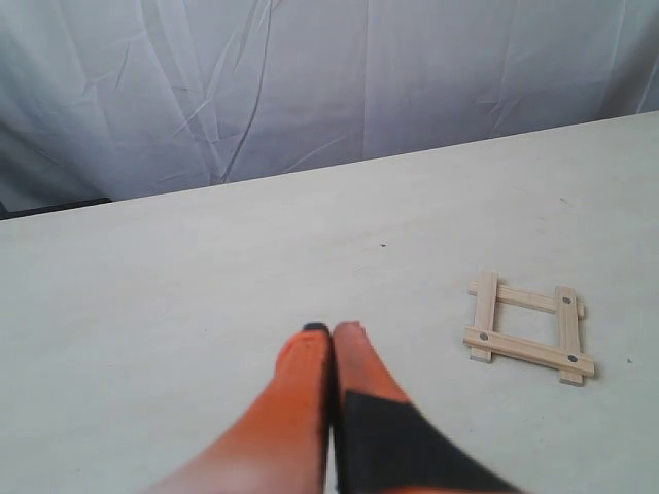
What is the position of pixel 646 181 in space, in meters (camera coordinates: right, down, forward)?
(0.433, -0.058, 0.697)

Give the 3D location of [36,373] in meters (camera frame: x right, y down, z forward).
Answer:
(-0.257, 0.132, 0.452)

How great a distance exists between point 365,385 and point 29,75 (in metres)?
0.78

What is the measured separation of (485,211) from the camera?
2.113ft

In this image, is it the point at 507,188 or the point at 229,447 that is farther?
the point at 507,188

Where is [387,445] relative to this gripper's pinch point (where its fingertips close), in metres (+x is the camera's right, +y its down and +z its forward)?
(0.007, -0.001, -0.049)

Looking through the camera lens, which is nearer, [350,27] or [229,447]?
[229,447]

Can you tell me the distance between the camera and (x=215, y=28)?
0.71 metres

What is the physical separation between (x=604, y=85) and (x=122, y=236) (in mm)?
874

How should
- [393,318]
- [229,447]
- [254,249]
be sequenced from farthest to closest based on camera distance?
1. [254,249]
2. [393,318]
3. [229,447]

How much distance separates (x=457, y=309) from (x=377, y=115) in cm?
44.3

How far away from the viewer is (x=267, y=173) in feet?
2.88

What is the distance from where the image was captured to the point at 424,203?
66.0 cm

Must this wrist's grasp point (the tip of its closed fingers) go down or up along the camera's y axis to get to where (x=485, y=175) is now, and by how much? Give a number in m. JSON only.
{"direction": "up", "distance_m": 0.100}

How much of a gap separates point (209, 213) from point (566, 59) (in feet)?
2.21

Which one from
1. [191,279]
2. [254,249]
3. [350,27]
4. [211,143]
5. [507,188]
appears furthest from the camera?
[211,143]

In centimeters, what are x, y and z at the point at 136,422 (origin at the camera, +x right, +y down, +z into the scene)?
(-15.4, 16.0, 41.2)

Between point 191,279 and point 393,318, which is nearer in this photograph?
point 393,318

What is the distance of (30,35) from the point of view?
2.185ft

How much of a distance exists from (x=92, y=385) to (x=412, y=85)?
0.64 m

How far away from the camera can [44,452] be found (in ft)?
1.29

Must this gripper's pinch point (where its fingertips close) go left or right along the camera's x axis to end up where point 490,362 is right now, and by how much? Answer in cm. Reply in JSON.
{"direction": "right", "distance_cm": 14.4}

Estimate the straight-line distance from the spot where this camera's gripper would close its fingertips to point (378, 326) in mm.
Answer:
380

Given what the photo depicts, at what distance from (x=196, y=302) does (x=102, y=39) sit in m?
0.40

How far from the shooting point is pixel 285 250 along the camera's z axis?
58.6 centimetres

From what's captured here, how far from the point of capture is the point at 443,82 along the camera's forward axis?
851 millimetres

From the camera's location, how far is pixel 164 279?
54.8 cm
